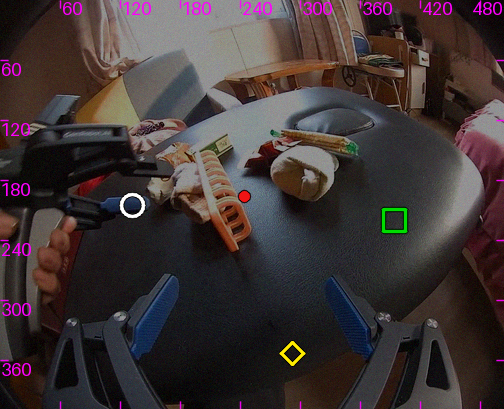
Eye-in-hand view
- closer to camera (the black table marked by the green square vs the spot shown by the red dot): The black table marked by the green square
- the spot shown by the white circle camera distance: 18.3 cm
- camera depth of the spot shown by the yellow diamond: 10.8 cm
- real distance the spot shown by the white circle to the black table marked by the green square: 26.7 cm
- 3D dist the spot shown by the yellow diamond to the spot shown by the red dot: 17.0 cm
